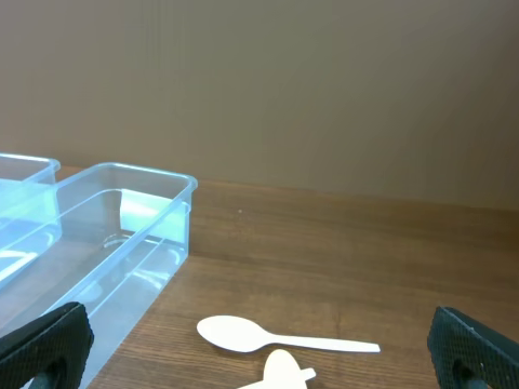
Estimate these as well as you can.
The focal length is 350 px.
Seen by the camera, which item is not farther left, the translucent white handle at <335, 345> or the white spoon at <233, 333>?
The translucent white handle
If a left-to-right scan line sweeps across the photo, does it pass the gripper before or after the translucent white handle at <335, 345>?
Before
